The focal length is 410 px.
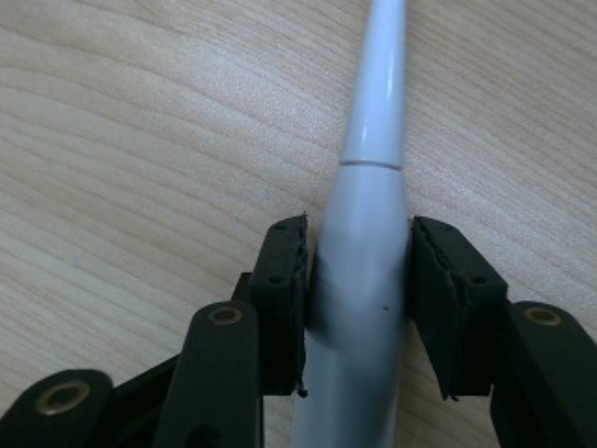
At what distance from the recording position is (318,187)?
4.50 inches

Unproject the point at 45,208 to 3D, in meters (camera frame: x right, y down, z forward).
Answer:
(-0.075, -0.005, 0.126)

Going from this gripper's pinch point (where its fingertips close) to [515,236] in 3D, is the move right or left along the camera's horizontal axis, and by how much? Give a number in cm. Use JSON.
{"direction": "right", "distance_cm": 4.2}

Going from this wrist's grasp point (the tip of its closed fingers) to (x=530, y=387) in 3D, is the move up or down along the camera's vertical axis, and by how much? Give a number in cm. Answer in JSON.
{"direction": "down", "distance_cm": 1.7}

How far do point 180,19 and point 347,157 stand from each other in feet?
0.237

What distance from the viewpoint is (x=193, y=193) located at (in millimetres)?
120

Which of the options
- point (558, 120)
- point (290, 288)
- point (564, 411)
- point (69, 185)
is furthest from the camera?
point (69, 185)

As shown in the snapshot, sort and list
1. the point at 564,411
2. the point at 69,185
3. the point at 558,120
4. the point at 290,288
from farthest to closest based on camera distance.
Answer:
the point at 69,185 > the point at 558,120 > the point at 290,288 > the point at 564,411

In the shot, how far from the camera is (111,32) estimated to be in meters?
0.124

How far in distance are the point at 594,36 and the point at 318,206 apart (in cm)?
8.6

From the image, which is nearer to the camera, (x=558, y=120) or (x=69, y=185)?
(x=558, y=120)

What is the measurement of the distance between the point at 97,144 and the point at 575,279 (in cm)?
14.0

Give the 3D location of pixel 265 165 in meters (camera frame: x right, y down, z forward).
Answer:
(-0.009, -0.017, 0.116)

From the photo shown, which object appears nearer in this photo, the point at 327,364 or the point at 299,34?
the point at 327,364

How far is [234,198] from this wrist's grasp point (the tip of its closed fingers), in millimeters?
38

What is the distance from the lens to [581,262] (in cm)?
10.2

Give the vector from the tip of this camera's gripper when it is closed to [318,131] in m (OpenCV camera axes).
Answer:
(-0.011, -0.032, 0.003)

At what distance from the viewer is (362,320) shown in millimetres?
83

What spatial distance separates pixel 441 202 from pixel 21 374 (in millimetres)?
133

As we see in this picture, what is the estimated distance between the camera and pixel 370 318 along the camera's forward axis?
0.083 m

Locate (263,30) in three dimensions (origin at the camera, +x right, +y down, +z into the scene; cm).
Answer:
(-1.0, -5.5, 11.6)

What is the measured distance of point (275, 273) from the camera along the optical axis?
0.241ft

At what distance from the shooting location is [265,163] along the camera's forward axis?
4.58 inches

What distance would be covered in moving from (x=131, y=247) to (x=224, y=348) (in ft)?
0.237

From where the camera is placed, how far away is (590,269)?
0.335ft
